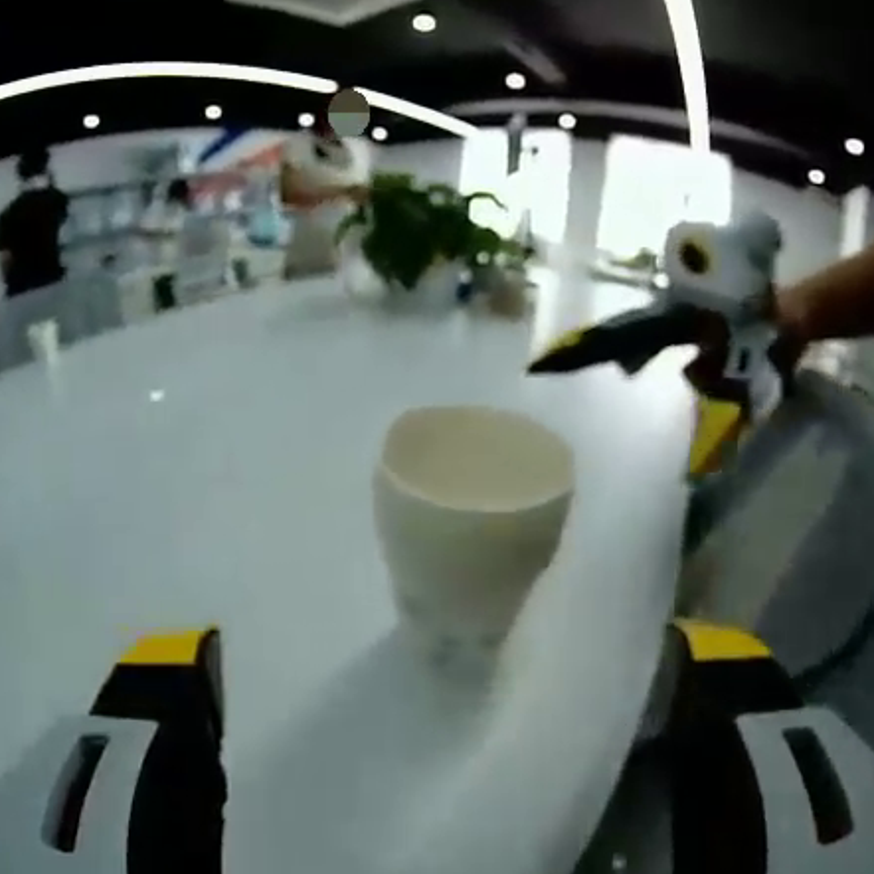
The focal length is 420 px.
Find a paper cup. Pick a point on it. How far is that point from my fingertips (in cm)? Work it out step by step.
Where the fingertips would meet: pixel (424, 616), depth ≈ 12.4 cm
Paper cup: pixel (473, 530), depth ≈ 12.6 cm
Forward = object depth - fingertip depth = 12.6 - 12.4 = 0.2 cm
Right of the fingertips ≈ 1.5 cm
Down from the fingertips ≈ -2.7 cm
Distance = sqrt(forward^2 + right^2 + down^2) = sqrt(0.2^2 + 1.5^2 + (-2.7)^2) = 3.1 cm
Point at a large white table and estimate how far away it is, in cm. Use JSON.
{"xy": [113, 501], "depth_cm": 28.1}
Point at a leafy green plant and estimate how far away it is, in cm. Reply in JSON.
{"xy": [422, 232], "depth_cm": 73.4}
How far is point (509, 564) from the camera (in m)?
0.134
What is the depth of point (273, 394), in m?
0.471
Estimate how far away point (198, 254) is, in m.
2.393
